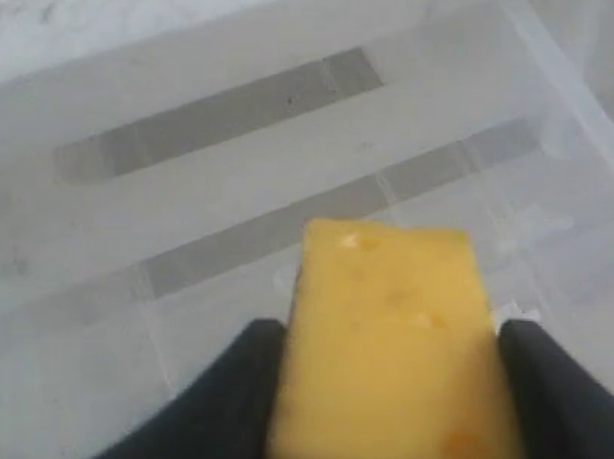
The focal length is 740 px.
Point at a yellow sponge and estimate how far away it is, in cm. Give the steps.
Position in the image: (393, 435)
Endpoints: (275, 410), (513, 410)
Size in pixels = 513 - 275 = 238 px
Actual size ≈ 3.1 cm
Depth = focal length * actual size / size in pixels = 740 * 3.1 / 238 = 9.6 cm
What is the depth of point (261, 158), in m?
0.193
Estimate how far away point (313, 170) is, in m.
0.204
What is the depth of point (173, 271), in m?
0.207
